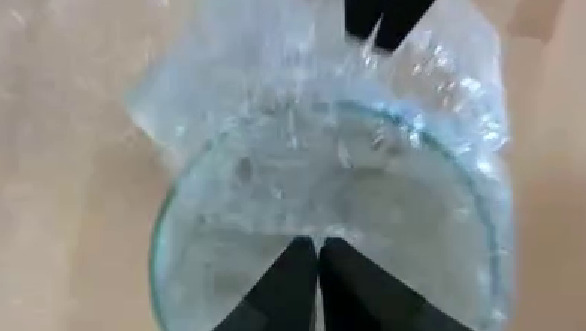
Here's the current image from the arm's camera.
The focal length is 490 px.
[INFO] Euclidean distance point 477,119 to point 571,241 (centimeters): 6.8
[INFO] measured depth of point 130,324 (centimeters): 20.5
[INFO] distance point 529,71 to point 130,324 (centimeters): 19.5
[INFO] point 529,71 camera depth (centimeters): 19.3
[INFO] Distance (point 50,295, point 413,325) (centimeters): 18.6
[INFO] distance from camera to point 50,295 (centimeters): 20.3
